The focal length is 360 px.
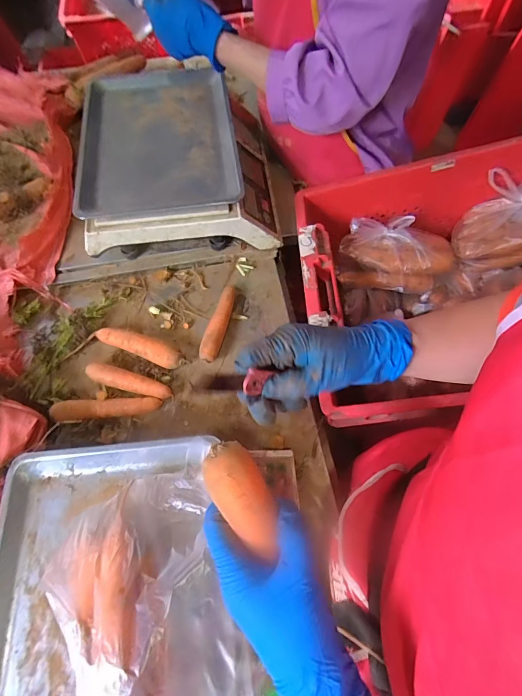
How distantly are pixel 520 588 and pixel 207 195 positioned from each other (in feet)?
1.814

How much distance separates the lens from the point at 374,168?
653 mm

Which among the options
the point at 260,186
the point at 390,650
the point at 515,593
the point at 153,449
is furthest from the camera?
the point at 260,186

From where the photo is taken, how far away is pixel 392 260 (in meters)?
0.678

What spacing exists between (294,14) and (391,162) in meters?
0.273

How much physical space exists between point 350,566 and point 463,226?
2.127 ft

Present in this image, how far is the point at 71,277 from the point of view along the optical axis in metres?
0.626

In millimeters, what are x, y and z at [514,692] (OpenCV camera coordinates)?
(104, 142, 149)

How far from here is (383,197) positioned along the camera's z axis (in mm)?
683

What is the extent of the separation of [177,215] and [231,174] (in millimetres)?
103

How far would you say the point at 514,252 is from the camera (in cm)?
65.4

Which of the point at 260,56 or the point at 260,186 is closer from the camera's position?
the point at 260,56

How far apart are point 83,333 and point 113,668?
426mm

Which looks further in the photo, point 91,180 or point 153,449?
point 91,180

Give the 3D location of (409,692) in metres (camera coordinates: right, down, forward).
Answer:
(0.094, 0.220, 0.232)

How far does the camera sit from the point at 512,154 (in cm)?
62.2

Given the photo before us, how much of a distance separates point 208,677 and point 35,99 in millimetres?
982

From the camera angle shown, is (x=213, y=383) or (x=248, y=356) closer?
(x=248, y=356)

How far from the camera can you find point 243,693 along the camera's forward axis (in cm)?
29.0

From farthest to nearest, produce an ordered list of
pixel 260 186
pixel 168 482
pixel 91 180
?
pixel 260 186 → pixel 91 180 → pixel 168 482

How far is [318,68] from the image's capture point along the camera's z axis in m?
0.494

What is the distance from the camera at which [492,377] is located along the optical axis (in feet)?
0.622

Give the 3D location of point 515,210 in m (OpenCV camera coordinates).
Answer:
(0.461, -0.250, 0.660)
